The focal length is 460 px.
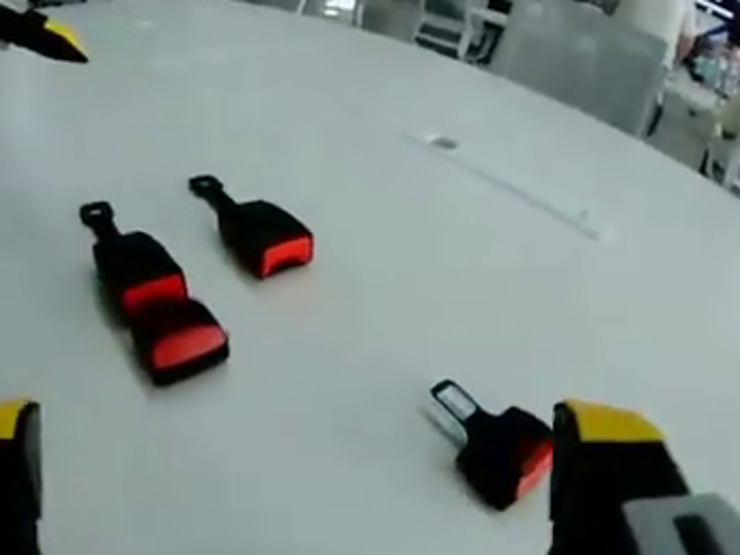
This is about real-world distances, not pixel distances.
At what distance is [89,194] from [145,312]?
0.640 ft

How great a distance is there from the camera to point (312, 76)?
0.76 m

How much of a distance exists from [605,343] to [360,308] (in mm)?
219

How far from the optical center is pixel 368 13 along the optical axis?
15.919ft

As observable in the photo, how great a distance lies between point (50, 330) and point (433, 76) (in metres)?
0.91

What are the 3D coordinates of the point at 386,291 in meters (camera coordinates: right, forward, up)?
(0.013, 0.353, -0.011)

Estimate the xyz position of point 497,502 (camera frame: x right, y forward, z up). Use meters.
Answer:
(0.077, 0.229, -0.128)

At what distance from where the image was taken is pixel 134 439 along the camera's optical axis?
210 millimetres

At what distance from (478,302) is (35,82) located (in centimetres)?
74.8

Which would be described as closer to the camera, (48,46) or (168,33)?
(48,46)

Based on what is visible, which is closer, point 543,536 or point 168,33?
point 543,536

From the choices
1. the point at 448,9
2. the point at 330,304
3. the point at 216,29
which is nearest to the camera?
the point at 330,304

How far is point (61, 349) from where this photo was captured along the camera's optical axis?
235mm

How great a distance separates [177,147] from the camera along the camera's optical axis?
1.518 ft

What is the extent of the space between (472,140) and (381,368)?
1.532ft

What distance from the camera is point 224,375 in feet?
0.85

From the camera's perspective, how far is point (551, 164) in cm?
64.8

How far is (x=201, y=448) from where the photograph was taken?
219 mm

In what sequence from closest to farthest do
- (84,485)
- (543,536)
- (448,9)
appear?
(84,485) → (543,536) → (448,9)

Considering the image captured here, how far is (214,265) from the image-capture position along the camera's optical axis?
0.33 metres

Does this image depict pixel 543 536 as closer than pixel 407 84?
Yes

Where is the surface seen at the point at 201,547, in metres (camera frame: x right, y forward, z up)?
(-0.071, 0.179, -0.133)

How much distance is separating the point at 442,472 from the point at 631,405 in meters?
0.18
